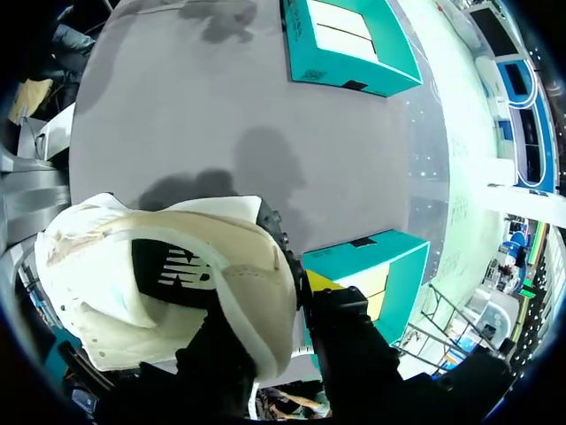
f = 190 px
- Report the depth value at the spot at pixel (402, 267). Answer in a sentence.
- Along the camera's viewing axis, the spot at pixel (402, 267) is 45.0 centimetres out.
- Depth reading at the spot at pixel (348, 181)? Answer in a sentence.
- The depth of the spot at pixel (348, 181) is 43.1 centimetres.
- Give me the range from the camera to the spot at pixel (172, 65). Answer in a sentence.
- The depth at the spot at pixel (172, 65) is 27.7 centimetres.
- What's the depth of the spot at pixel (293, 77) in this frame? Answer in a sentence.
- The distance from the camera to the spot at pixel (293, 77) is 35.1 centimetres.
